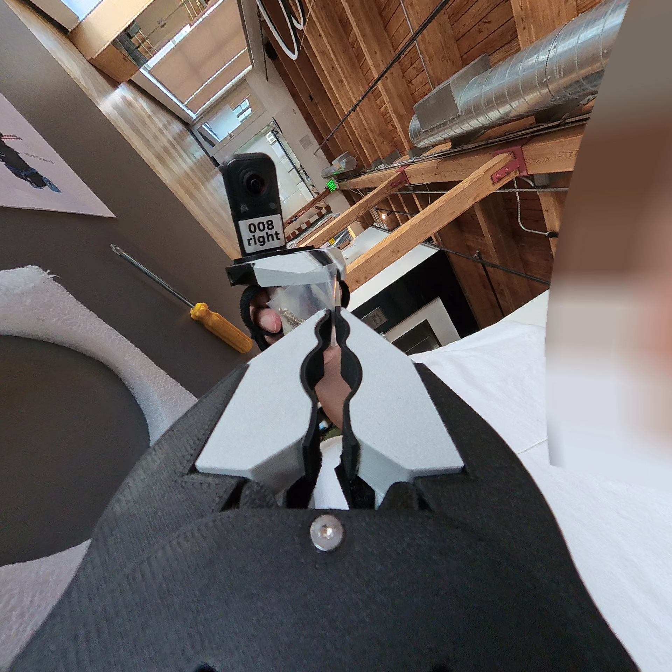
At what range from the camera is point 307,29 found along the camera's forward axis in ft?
15.776

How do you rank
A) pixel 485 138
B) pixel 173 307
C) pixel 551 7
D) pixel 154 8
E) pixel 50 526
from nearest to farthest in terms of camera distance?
1. pixel 50 526
2. pixel 173 307
3. pixel 551 7
4. pixel 485 138
5. pixel 154 8

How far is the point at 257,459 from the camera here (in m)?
0.066

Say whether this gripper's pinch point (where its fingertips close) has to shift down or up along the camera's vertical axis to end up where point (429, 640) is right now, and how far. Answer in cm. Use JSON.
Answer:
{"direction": "down", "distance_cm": 5.6}

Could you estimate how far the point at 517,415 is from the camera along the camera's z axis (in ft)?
0.800

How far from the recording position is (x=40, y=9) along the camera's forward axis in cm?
361.9

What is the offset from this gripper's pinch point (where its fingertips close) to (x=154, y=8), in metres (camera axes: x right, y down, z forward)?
(-2.619, -4.709, 3.910)

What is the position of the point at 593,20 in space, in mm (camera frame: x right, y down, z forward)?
(1180, -1444, 1291)

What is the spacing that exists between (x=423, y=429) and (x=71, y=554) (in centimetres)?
11.9

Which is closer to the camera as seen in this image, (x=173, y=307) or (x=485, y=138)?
(x=173, y=307)

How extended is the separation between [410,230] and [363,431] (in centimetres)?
252.8

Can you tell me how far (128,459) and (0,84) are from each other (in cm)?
31.8

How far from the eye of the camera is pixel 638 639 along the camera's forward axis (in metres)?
0.131

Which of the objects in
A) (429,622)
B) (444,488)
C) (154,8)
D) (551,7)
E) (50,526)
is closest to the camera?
(429,622)

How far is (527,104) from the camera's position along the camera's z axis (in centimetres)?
176.1

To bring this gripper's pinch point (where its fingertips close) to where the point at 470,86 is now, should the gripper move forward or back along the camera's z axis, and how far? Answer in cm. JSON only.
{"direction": "forward", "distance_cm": 196.8}

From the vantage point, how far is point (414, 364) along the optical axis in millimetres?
94

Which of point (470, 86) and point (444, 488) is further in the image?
point (470, 86)

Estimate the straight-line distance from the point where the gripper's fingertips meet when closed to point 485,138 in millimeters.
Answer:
3729

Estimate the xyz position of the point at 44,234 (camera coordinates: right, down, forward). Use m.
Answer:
(-0.176, -0.061, 0.170)

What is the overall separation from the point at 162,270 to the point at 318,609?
0.292 metres

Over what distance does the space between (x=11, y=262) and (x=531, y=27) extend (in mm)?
2993

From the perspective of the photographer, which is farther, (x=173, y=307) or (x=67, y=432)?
(x=173, y=307)

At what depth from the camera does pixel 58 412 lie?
0.119 meters

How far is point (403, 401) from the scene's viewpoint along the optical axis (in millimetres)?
81

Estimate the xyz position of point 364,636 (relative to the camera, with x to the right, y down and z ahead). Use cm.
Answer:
(0.4, 4.2, 3.9)

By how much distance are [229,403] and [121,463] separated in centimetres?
9.1
